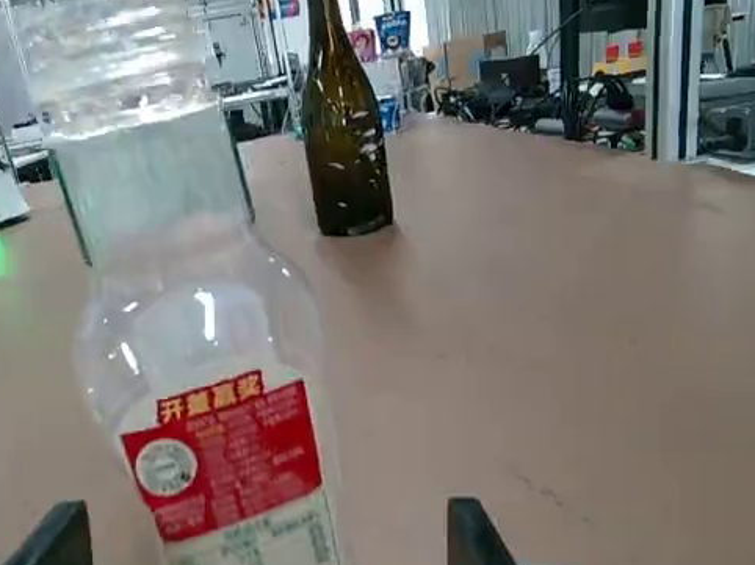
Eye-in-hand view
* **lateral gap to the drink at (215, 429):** 1.1 centimetres to the left
